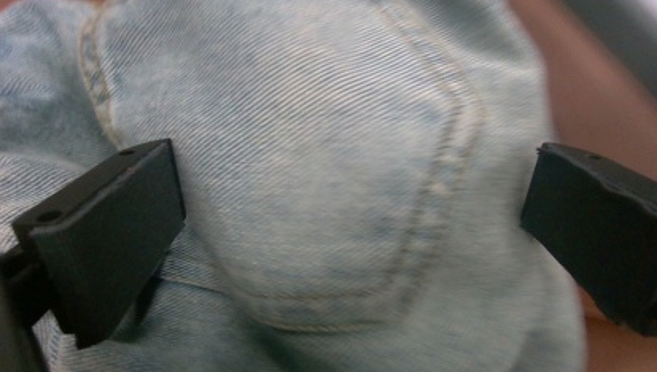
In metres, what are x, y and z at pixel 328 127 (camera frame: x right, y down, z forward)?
(0.000, -0.014, 0.083)

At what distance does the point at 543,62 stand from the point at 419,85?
0.031 meters

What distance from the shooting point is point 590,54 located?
0.086 metres

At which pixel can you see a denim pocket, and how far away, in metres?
(326, 177), 0.078 metres

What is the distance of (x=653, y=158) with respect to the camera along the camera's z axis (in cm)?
8.0

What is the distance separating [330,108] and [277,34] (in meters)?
0.024

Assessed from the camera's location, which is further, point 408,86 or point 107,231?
point 408,86

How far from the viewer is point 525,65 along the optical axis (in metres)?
0.082

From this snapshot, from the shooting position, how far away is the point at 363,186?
78 mm

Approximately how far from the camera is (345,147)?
0.084 m

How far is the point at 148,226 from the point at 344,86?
5.4cm

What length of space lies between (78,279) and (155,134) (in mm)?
36

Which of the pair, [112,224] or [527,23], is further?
[527,23]

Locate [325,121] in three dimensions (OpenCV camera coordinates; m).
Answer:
(-0.001, -0.016, 0.084)

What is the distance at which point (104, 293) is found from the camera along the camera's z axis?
0.062 metres

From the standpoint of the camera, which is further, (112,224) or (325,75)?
(325,75)

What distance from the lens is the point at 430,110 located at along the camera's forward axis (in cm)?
8.7

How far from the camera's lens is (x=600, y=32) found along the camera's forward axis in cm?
8.2
